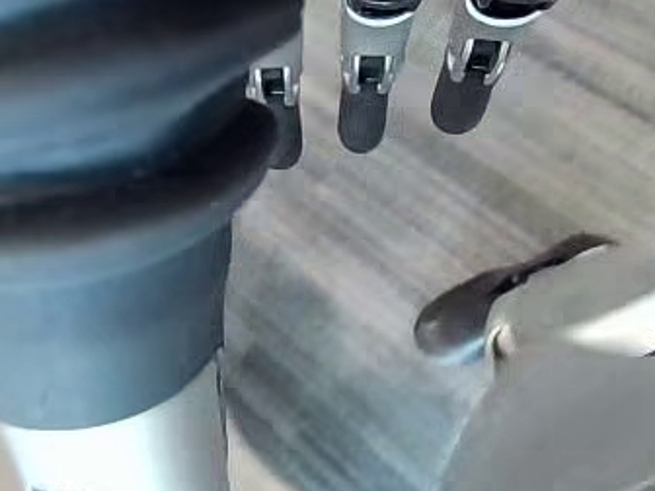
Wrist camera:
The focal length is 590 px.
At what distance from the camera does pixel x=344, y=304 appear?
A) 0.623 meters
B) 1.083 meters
A) 0.623 meters

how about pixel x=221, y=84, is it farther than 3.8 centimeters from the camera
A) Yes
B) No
A) Yes

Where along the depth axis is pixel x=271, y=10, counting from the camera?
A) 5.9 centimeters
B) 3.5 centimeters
A) 5.9 centimeters

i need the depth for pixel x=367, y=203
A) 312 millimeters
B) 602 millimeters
B) 602 millimeters

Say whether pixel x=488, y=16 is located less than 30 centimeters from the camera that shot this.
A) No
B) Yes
B) Yes

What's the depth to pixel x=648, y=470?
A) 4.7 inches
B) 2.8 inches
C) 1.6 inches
A) 4.7 inches

